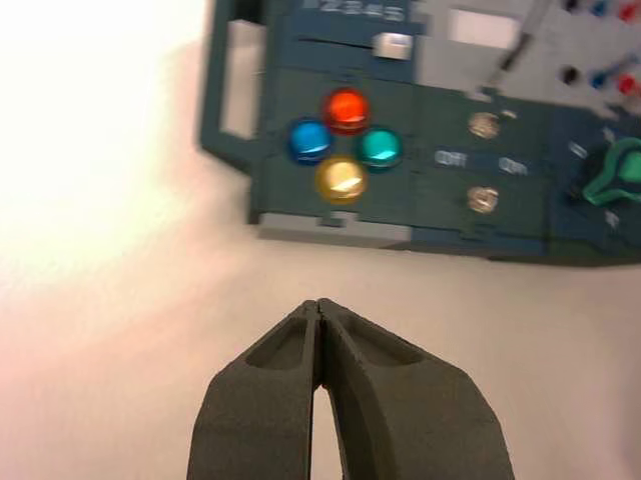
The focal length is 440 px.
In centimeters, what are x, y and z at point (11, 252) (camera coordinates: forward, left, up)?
(32.2, 24.3, -1.0)

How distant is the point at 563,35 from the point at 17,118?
427 millimetres

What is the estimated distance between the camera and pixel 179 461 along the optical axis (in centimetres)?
33.2

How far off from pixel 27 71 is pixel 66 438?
29.5 centimetres

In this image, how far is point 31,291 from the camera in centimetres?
32.2

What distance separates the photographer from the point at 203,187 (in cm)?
35.2

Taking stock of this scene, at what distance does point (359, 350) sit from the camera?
3.79 inches

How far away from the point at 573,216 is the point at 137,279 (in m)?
0.330

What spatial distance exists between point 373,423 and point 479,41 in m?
0.318

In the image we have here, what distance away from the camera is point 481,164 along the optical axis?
1.027 ft

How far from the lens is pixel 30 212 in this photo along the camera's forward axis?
32.6 centimetres

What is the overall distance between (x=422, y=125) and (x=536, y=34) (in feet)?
0.385

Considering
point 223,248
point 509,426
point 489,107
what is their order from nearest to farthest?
point 489,107 < point 223,248 < point 509,426

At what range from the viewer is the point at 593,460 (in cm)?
39.9

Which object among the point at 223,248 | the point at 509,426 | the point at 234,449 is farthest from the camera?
the point at 509,426

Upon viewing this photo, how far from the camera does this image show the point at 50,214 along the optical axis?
329 mm

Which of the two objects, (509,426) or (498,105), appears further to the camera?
(509,426)

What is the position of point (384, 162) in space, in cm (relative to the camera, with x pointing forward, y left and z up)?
(29.1, -4.1, 5.1)

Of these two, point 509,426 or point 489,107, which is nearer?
point 489,107

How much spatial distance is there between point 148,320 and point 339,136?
0.205 metres

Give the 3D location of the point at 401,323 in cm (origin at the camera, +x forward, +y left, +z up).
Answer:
(37.1, -6.7, -7.1)

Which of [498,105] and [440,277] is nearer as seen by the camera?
[498,105]

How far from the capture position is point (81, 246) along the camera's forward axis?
13.04 inches
